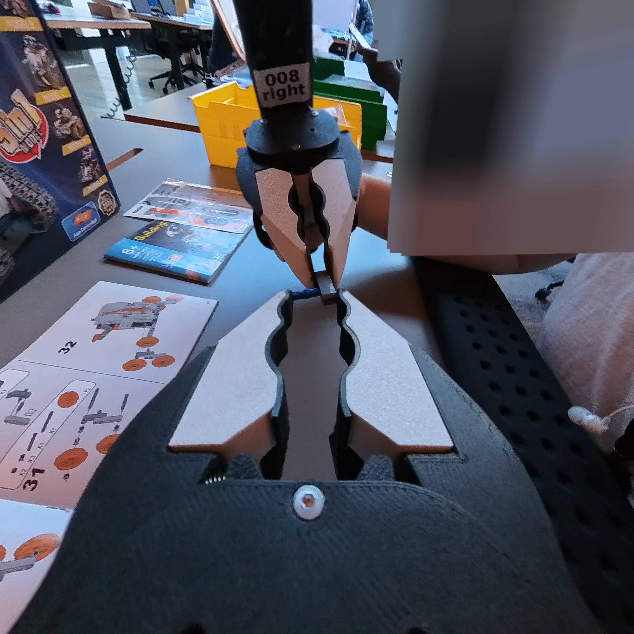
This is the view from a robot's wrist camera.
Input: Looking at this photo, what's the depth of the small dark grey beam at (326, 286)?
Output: 14.8 cm.
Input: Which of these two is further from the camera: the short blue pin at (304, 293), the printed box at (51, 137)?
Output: The printed box.
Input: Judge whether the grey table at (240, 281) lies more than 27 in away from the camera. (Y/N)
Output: N.
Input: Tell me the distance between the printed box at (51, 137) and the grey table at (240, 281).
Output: 22.5 cm.
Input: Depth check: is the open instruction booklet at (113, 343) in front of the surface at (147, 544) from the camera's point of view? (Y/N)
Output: N.
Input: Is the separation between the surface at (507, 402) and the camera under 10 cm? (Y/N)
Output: N.
